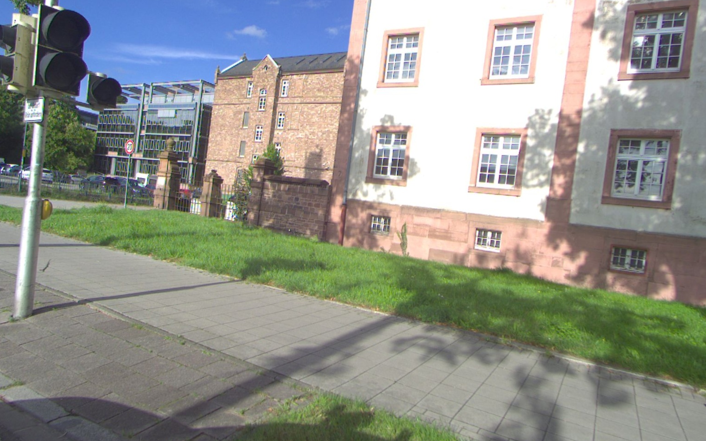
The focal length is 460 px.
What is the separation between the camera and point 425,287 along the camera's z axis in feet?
25.6

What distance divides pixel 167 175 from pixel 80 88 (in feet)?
60.0

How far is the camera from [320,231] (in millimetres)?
17053

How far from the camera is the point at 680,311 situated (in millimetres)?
8703

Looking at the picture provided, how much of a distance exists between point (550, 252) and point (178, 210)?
16.5 meters

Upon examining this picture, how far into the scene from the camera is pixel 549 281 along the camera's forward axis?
11653 mm

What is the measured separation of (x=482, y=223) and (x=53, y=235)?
1163 centimetres

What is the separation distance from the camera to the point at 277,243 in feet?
39.9

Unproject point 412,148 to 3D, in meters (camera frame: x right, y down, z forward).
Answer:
(2.04, -2.38, 15.73)

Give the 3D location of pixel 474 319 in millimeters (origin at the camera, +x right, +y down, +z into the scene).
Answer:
(1599, 1261, 6050)

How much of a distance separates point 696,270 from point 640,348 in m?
8.27

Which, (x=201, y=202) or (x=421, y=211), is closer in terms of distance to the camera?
(x=421, y=211)

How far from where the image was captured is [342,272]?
8.93 metres

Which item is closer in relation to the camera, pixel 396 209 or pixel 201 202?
pixel 396 209

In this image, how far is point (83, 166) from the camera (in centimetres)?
7541

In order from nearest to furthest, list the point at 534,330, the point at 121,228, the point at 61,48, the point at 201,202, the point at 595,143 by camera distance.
the point at 61,48
the point at 534,330
the point at 121,228
the point at 595,143
the point at 201,202

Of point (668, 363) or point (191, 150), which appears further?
point (191, 150)

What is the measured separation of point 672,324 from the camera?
715 centimetres

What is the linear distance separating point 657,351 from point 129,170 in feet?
262

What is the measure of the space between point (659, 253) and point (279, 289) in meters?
10.4

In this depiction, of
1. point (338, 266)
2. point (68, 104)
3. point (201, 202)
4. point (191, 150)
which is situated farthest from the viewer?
point (191, 150)

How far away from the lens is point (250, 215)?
740 inches

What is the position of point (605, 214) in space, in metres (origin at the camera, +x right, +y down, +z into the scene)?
(6.98, -0.16, 12.80)
